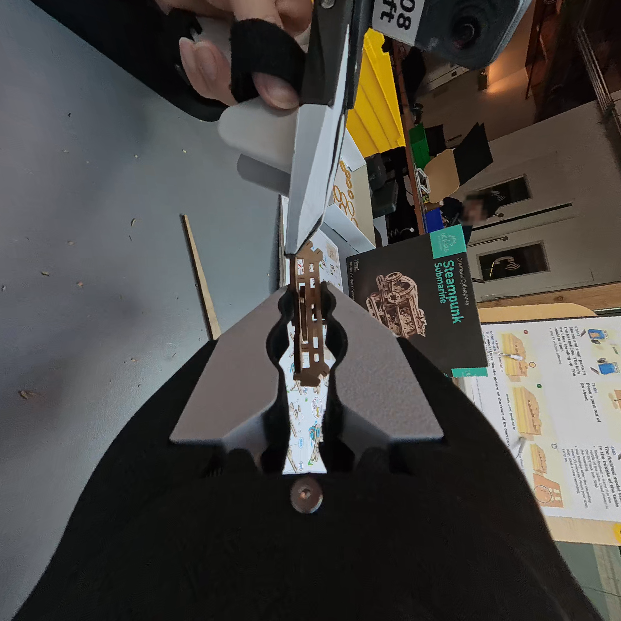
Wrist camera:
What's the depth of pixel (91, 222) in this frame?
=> about 142 mm
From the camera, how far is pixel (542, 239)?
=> about 3840 mm
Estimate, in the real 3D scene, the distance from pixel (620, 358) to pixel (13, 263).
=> about 678 mm
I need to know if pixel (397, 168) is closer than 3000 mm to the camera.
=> yep
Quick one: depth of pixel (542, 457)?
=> about 399 mm
